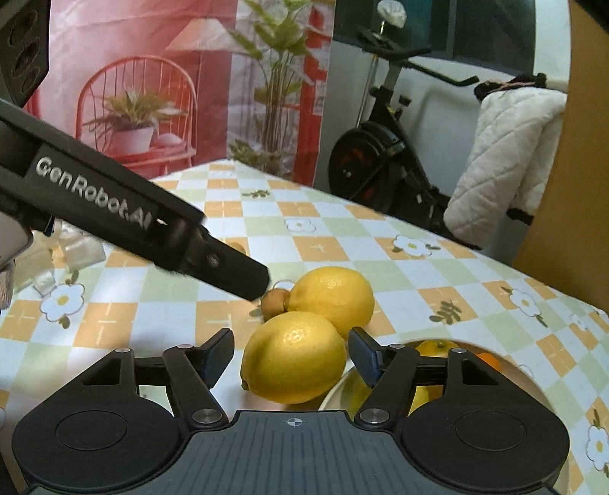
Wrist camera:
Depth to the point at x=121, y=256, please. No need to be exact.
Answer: roughly 28 cm
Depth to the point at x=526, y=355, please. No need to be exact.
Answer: roughly 21 cm
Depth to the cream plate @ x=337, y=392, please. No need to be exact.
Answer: roughly 15 cm
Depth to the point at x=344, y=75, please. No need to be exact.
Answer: roughly 126 cm
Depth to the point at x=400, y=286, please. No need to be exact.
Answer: roughly 28 cm
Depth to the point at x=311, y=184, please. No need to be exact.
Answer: roughly 118 cm
